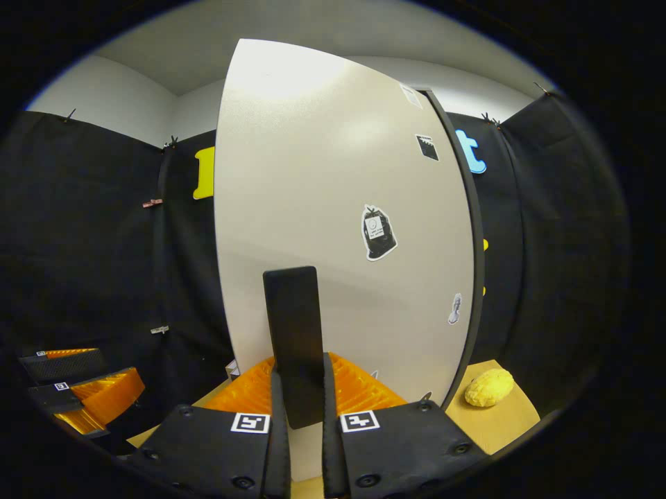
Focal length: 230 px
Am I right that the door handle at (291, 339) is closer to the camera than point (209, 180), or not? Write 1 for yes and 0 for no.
1
